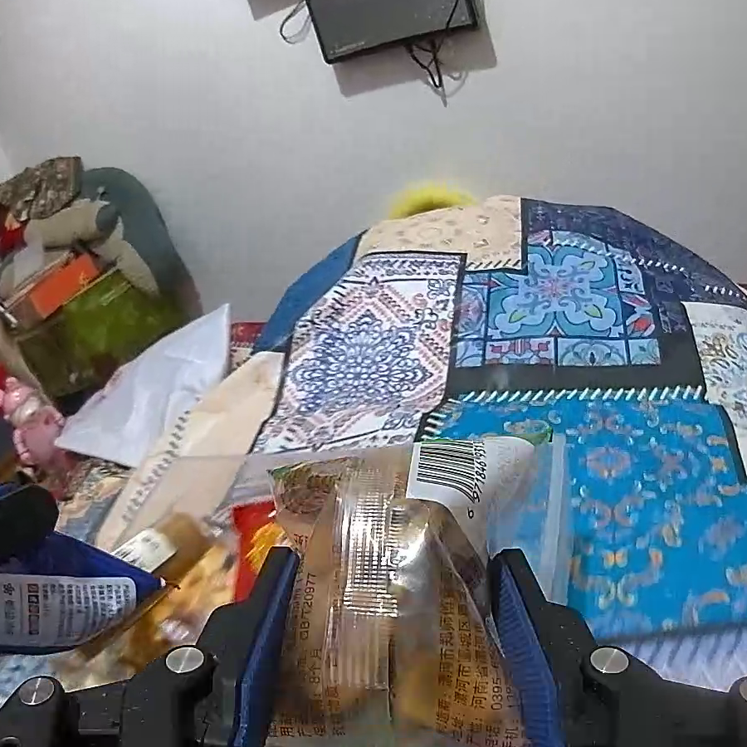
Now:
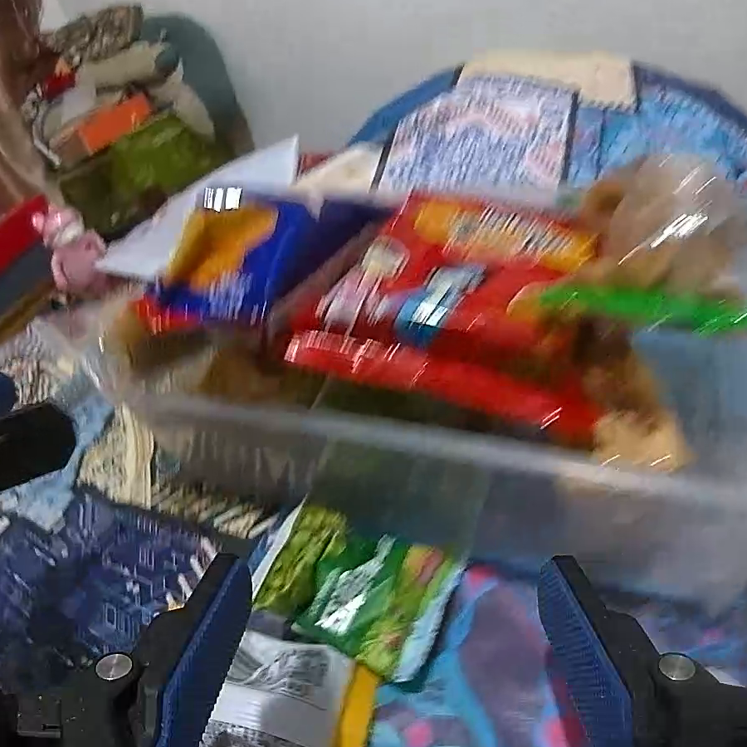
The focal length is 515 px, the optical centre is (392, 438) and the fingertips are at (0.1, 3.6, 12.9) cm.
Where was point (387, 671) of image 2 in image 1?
out of view
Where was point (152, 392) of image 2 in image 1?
[92, 662]
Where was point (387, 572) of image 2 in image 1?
out of view
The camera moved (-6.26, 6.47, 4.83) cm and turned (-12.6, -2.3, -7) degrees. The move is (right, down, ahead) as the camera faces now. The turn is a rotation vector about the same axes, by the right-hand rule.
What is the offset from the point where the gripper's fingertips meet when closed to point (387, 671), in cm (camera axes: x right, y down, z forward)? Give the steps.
Match in image 1: out of view, so can't triangulate
Depth by eye ~ 14.5 cm
Right of the camera ~ -0.2 cm
Down from the camera ~ 7.0 cm
From the fingertips = (right, down, depth) - fingertips = (-0.2, 7.0, 14.5) - (0.1, 3.6, 12.9) = (-0.3, 3.4, 1.6) cm
Between the fingers? no
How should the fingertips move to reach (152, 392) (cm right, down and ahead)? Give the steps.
Match in image 1: (92, 662)
Lens distortion: too large to triangulate
Depth by eye ~ 18.4 cm
Right of the camera ~ -9.3 cm
Down from the camera ~ -1.8 cm
From the fingertips = (right, down, depth) - fingertips = (-9.3, -1.8, 18.4) - (0.1, 3.6, 12.9) = (-9.4, -5.4, 5.5) cm
Between the fingers? no
